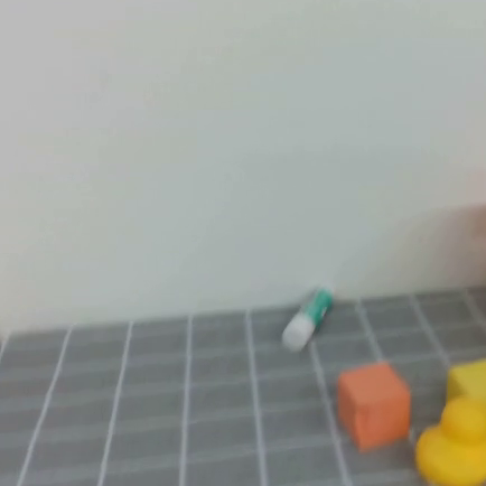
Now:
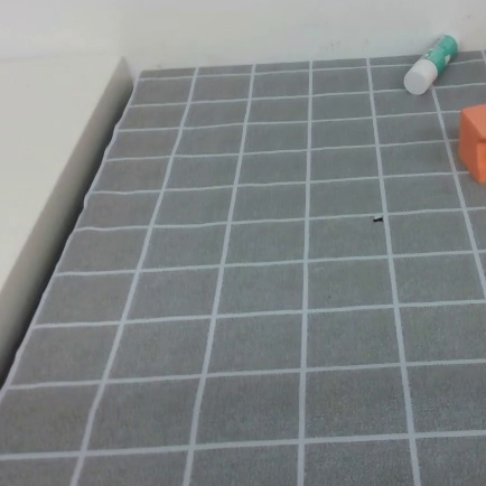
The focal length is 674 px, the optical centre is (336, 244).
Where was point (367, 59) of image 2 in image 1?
[248, 312]
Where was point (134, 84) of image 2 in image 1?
[1, 349]
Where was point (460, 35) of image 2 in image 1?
[335, 284]
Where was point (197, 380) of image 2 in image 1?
out of view
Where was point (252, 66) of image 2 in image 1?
[129, 323]
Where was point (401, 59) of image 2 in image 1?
[280, 312]
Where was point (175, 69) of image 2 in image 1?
[46, 332]
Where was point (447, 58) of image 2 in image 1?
[323, 310]
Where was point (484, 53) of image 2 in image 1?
[358, 301]
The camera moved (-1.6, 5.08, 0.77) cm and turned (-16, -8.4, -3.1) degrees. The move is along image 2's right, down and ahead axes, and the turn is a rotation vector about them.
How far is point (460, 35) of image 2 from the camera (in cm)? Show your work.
In image 1: (335, 284)
Lens distortion: small
Without the rotation = (335, 284) rotated by (16, 8.4, 3.1) degrees = (439, 95)
Parallax in y = 95 - 35 = 60 px
Pixels from centre = 95 - 244 = -149 px
Depth = (focal length * move down - pixels from centre * move ahead) / parallax = (674 * 5.08 - (-149) * 0.77) / 60 = (3423.92 - (-114.73)) / 60 = 3538.65 / 60 = 59.0 cm
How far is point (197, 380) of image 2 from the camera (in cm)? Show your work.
In image 1: out of view, so can't triangulate
Estimated depth ≈ 33.8 cm
